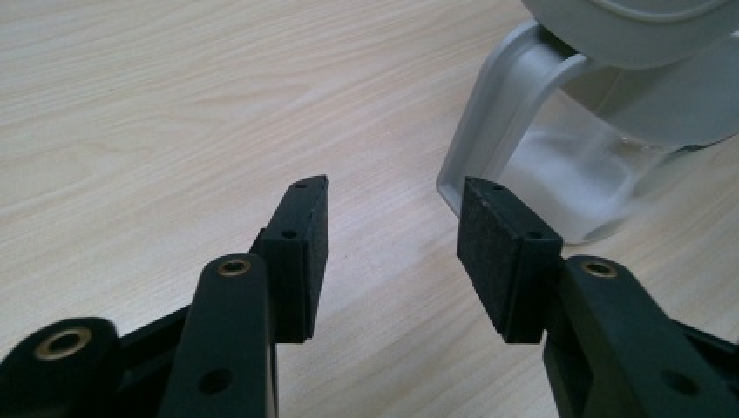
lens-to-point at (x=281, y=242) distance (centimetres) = 8
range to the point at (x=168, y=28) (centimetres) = 26
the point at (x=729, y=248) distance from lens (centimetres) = 18
